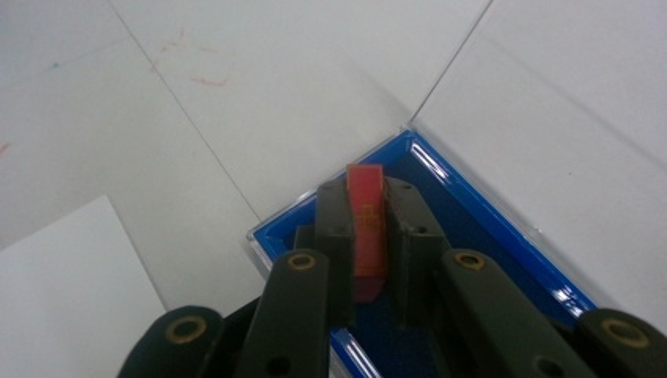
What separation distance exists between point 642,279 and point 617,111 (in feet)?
0.301

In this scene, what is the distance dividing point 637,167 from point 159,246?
0.226 meters

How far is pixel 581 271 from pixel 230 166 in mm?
160

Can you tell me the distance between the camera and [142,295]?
0.133 m

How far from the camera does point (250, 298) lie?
0.440 feet

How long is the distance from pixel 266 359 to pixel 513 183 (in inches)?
5.88

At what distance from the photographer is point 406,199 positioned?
92 millimetres

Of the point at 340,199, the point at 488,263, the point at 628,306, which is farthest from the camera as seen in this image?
the point at 628,306

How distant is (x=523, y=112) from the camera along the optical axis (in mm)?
179

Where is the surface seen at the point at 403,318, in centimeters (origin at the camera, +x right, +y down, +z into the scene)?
(1.6, 3.0, 7.7)

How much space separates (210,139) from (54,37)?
4.72 inches

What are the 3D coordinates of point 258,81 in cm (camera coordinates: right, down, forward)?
(-4.0, -5.8, 18.4)

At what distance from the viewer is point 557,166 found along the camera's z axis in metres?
0.165

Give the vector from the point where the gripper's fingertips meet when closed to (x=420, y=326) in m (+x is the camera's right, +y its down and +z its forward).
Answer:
(0.011, 0.025, -0.035)

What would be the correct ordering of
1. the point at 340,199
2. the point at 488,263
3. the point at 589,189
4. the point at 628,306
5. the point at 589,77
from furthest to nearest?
the point at 589,77 > the point at 589,189 > the point at 628,306 > the point at 340,199 > the point at 488,263

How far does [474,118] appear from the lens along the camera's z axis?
17.7 centimetres

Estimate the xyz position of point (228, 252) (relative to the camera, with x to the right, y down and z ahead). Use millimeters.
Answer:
(-43, 27, 142)

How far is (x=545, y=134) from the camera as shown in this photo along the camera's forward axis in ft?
0.569

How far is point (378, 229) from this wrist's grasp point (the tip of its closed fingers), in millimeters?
19

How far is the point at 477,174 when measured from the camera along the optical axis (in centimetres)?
16.2

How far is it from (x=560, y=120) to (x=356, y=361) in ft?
0.522

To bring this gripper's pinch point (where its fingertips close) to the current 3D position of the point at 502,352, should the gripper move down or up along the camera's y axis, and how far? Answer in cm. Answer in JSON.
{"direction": "down", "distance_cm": 1.6}

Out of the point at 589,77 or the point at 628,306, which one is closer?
the point at 628,306

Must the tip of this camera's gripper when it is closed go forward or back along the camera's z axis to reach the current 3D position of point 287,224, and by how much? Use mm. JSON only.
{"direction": "forward", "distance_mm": 18}

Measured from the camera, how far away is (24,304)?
13.0cm

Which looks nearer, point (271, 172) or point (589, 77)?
point (271, 172)
